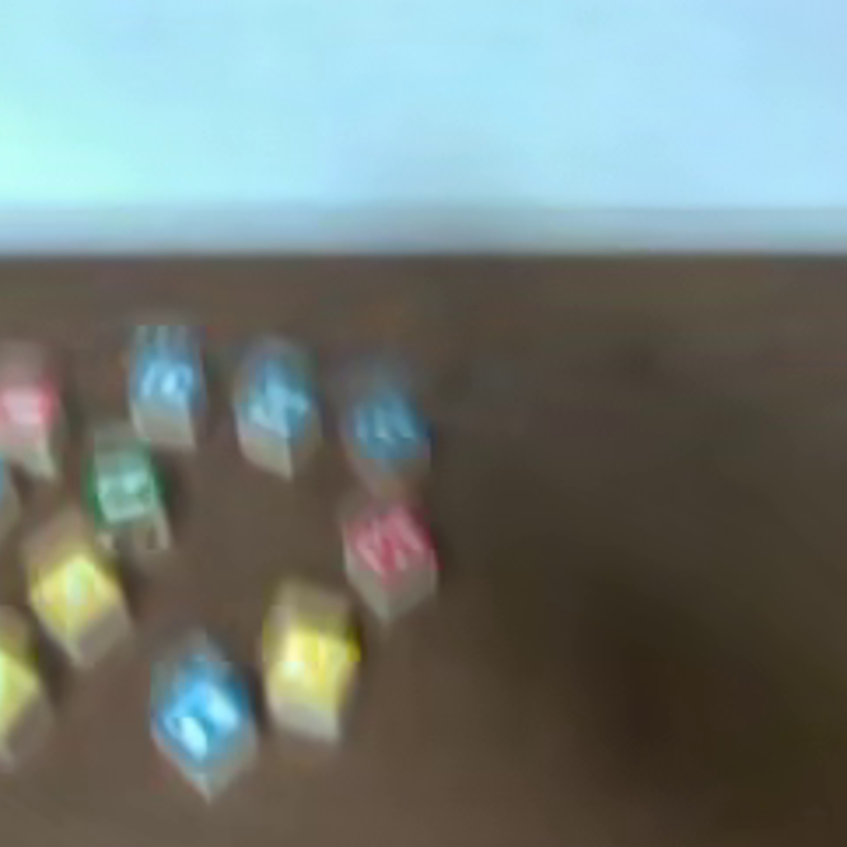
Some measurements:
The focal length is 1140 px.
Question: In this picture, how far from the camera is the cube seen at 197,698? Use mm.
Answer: ~445 millimeters

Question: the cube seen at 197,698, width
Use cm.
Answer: ~3.8 centimeters

